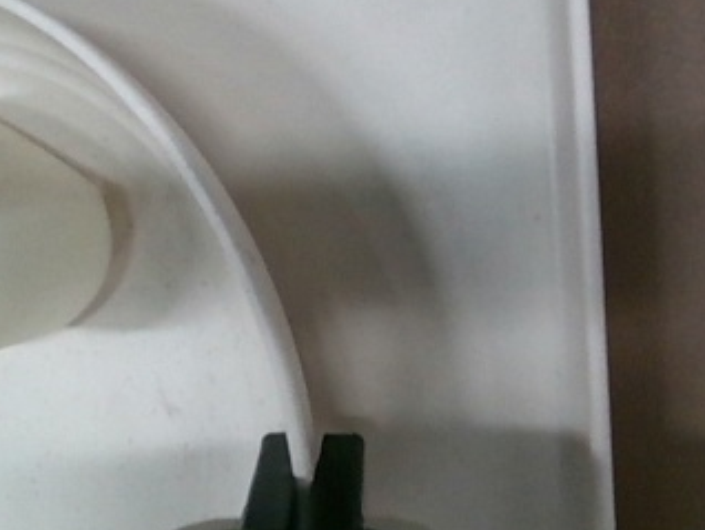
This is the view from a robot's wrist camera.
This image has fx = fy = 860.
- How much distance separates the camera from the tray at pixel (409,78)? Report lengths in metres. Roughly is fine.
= 0.16
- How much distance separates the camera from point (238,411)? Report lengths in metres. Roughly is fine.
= 0.19
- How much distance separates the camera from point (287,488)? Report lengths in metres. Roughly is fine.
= 0.14
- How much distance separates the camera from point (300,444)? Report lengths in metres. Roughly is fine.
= 0.15
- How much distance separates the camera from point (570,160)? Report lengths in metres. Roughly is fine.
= 0.15
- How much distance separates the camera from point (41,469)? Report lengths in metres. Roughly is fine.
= 0.22
